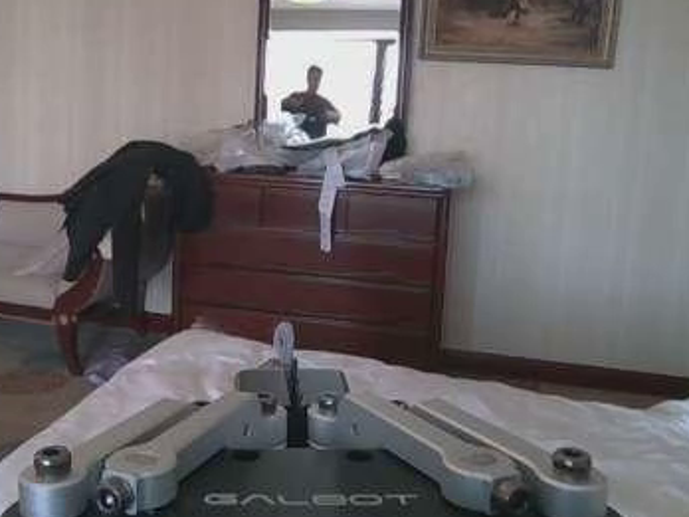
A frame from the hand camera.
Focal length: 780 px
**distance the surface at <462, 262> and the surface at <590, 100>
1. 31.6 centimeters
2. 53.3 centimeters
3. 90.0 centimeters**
3

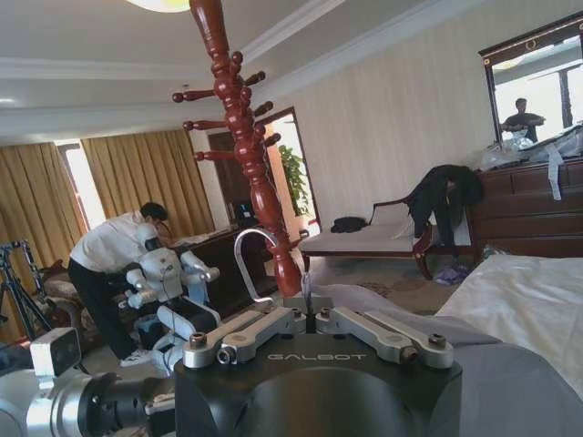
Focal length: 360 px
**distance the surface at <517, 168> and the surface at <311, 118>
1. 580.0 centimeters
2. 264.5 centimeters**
2

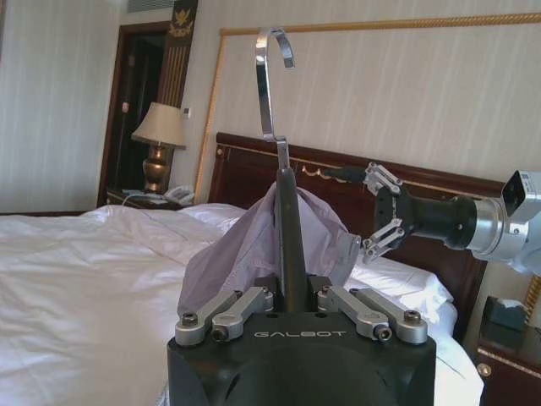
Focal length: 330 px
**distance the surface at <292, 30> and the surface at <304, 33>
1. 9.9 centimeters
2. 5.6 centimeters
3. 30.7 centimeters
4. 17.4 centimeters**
1

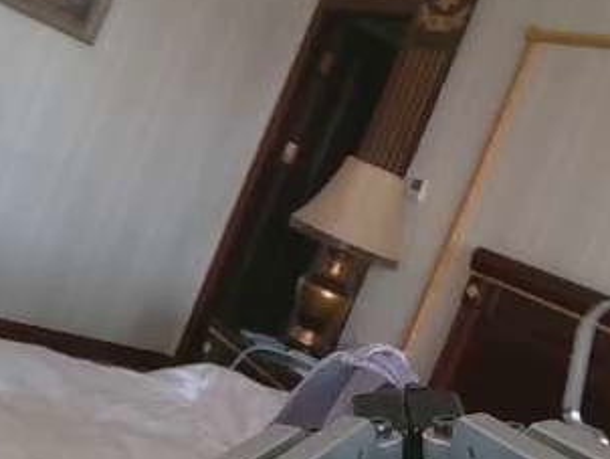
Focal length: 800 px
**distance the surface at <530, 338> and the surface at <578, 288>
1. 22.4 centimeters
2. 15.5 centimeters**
1

